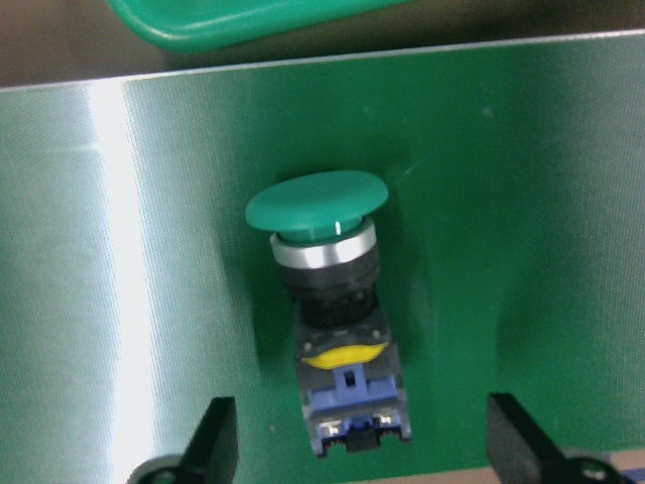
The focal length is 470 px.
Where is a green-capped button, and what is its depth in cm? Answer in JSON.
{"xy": [318, 206], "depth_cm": 12.4}
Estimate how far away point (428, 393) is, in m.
0.170
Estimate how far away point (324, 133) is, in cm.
14.2
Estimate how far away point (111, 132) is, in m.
0.139
